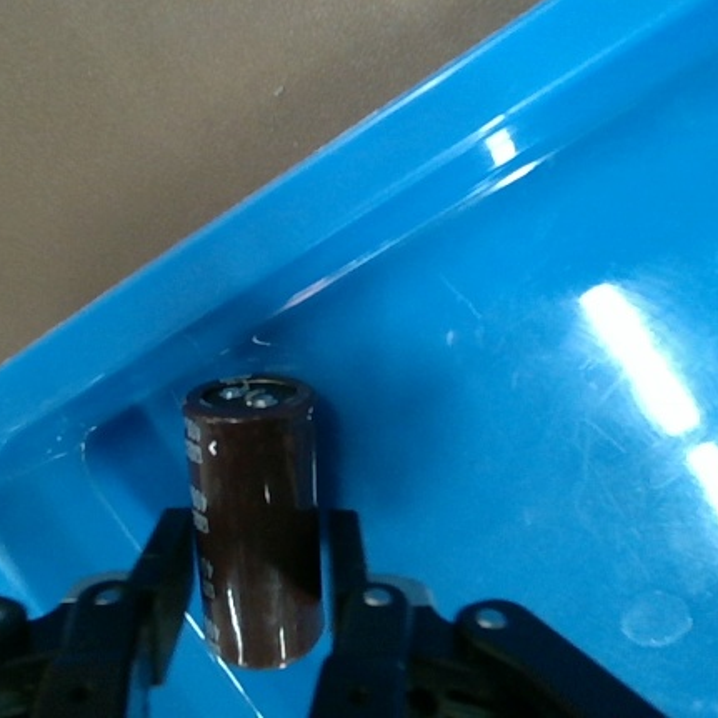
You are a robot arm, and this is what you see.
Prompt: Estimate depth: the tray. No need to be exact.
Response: I'd estimate 15 cm.

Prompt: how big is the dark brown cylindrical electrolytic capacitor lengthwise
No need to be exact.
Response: Roughly 6 cm.

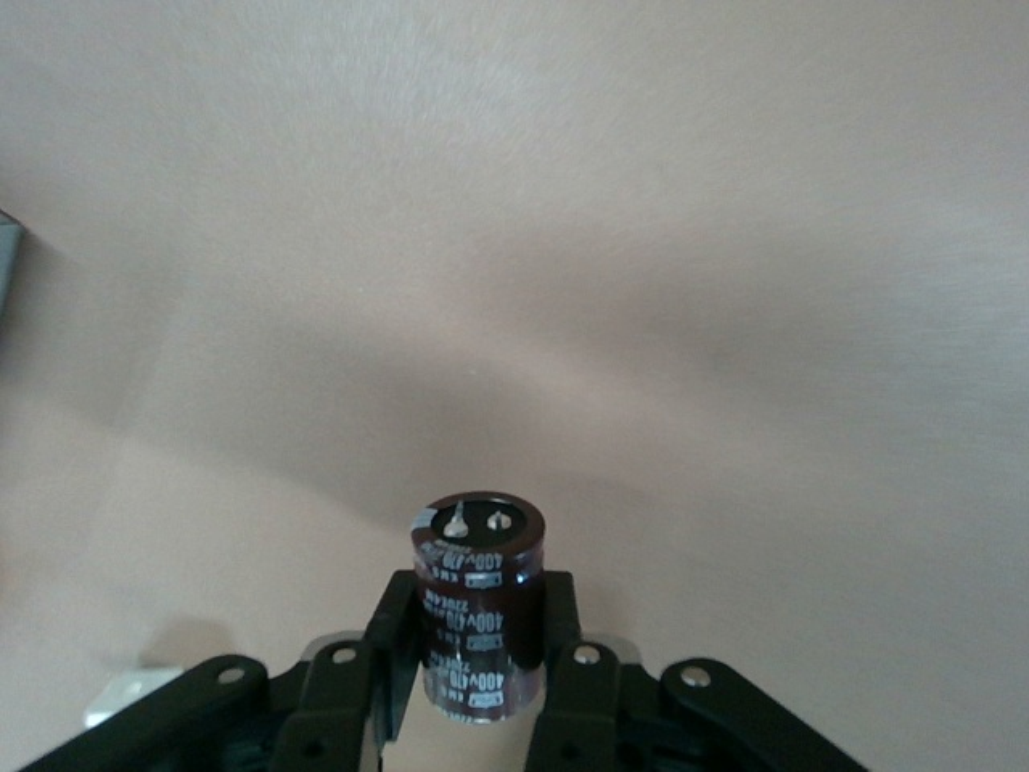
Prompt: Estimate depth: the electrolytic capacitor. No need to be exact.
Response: I'd estimate 13 cm.

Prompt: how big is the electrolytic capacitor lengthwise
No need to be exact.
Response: Roughly 5 cm.

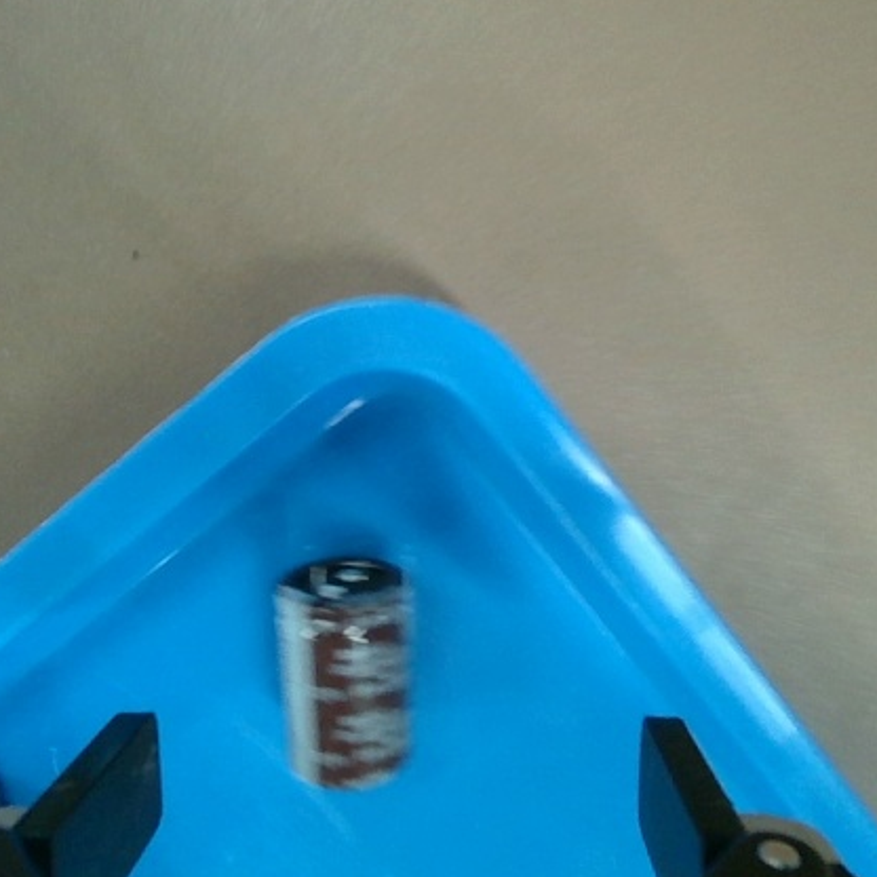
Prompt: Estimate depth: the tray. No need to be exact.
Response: I'd estimate 17 cm.

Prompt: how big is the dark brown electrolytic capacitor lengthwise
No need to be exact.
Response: Roughly 5 cm.

